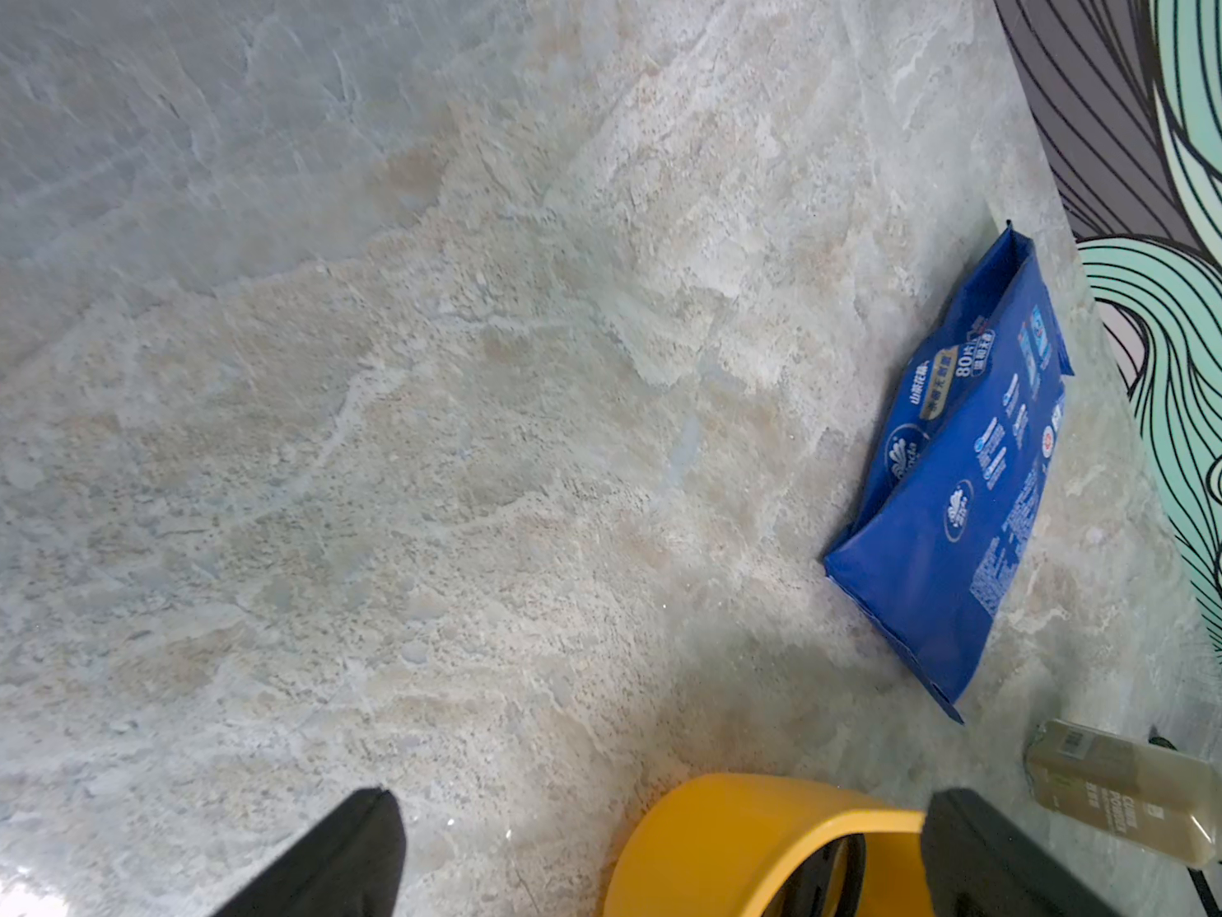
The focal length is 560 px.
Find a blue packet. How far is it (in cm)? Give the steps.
Position in the image: (922, 561)
Endpoints: (891, 644), (1034, 253)
Size in the image = sqrt((1034 - 891)**2 + (644 - 253)**2) = 416 px
True size ~ 20.2 cm
Distance = focal length * true size / size in the image = 560 * 20.2 / 416 = 27.2 cm
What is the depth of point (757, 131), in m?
0.226
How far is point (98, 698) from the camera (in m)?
0.119
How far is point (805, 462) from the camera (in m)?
0.242
